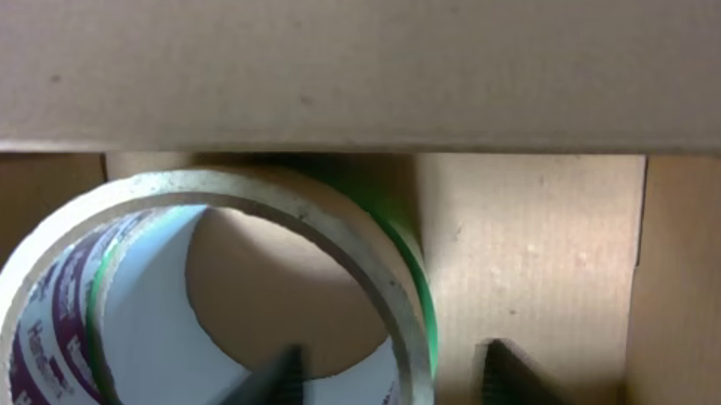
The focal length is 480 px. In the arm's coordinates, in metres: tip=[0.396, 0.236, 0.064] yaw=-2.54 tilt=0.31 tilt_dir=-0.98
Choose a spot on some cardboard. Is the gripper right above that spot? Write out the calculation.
Cardboard: pixel (641, 45)
Spot straight below the gripper: (390, 377)
Gap right in the picture ≈ 0.038 m
Gap up in the picture ≈ 0.061 m
Picture right, in the arm's axes = (cos(yaw), sin(yaw)) = (cos(-2.54), sin(-2.54)) = (-0.824, -0.566)
Picture up, in the arm's axes = (-sin(yaw), cos(yaw)) = (0.566, -0.824)
Move = gap right · picture right + gap up · picture up = 0.038 · (-0.824, -0.566) + 0.061 · (0.566, -0.824) = (0.003, -0.072) m
New position = tip + move = (0.396, 0.236) + (0.003, -0.072) = (0.399, 0.164) m
Distance to move = √(0.003² + (-0.072)²) = 0.072 m
Lined up (within 0.02 m)? 0.072 ≥ 0.02, so no
